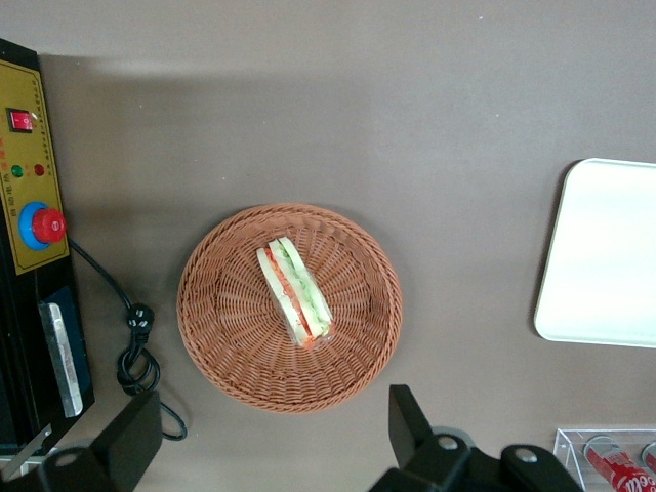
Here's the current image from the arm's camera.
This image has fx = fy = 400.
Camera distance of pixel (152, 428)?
137 millimetres
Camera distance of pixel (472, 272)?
571 millimetres
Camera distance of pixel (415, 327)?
589 millimetres
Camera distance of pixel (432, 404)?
620 millimetres
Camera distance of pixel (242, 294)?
559 millimetres
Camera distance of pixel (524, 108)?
519 millimetres
